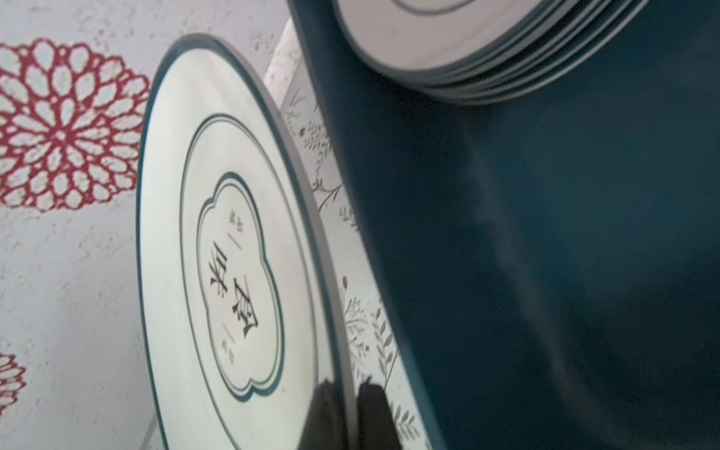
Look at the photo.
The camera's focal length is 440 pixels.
viewer distance to the point at (182, 445): 0.20 meters
viewer distance to the point at (222, 54): 0.13 meters
the point at (17, 1) z-depth: 0.28 meters
the point at (391, 441) depth: 0.08 meters
the point at (391, 441) to the point at (222, 54) dist: 0.11 meters
the point at (343, 444) vs the point at (517, 443) closest: the point at (343, 444)
the point at (172, 203) camera depth: 0.19 meters
distance the point at (172, 203) to the point at (17, 1): 0.22 meters
